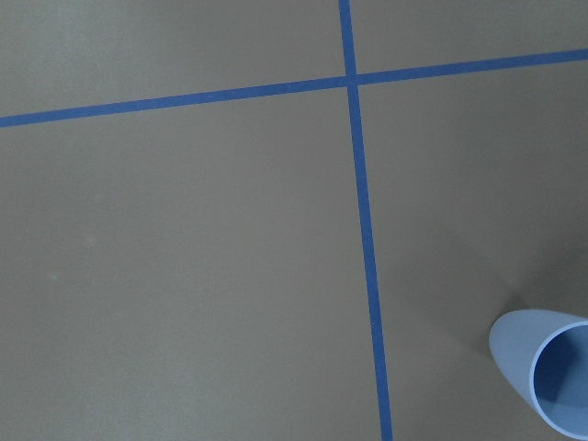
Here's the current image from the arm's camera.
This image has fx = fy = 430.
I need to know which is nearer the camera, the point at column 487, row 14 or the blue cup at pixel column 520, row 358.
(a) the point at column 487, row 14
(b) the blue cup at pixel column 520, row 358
b

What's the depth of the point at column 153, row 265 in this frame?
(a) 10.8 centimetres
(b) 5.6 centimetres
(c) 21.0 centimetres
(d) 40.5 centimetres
d

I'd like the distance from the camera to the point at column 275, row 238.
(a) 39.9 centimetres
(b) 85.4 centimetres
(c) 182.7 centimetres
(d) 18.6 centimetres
a

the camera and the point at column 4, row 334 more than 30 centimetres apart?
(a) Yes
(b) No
a

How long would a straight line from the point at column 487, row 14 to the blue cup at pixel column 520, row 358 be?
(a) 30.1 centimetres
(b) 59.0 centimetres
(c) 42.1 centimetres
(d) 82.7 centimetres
a

